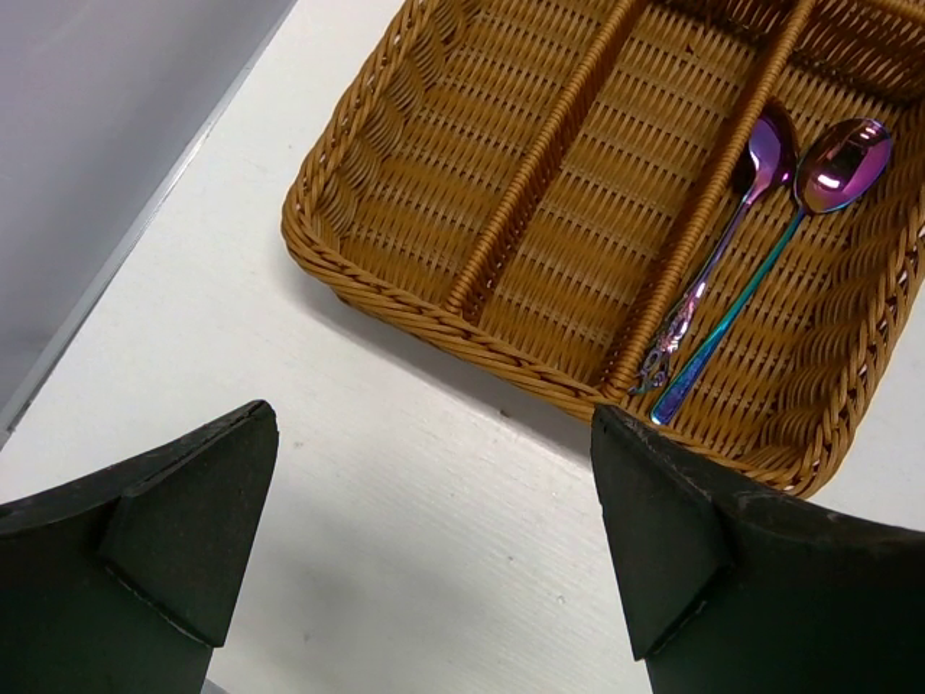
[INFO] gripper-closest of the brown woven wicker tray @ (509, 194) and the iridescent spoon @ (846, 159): The brown woven wicker tray
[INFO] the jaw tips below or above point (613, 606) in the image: Above
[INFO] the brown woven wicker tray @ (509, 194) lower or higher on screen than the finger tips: Higher
